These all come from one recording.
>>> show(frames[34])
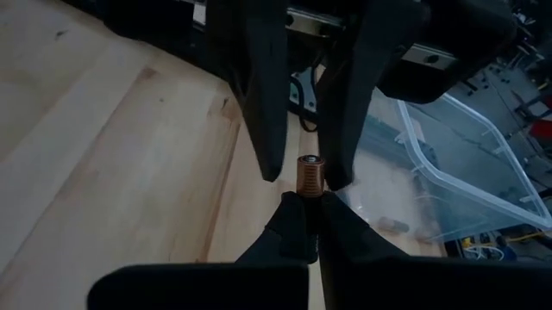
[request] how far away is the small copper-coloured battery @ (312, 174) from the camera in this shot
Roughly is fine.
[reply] about 10 cm
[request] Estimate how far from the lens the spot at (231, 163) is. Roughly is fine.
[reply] about 34 cm
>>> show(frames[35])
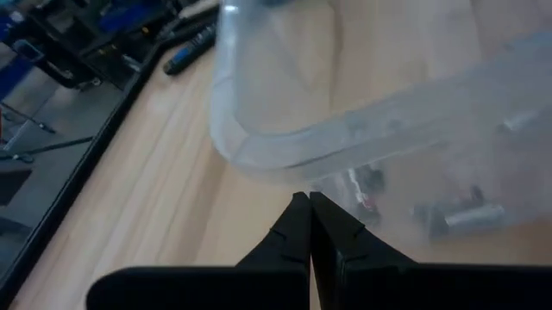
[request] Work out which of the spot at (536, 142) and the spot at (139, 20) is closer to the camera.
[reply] the spot at (536, 142)
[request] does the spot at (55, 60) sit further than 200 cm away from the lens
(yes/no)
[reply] yes
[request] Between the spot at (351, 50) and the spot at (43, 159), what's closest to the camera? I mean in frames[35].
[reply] the spot at (351, 50)
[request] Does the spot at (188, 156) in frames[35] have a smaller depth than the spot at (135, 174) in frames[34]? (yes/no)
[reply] no
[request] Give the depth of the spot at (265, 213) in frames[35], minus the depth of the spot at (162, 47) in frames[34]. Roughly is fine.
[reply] -13 cm
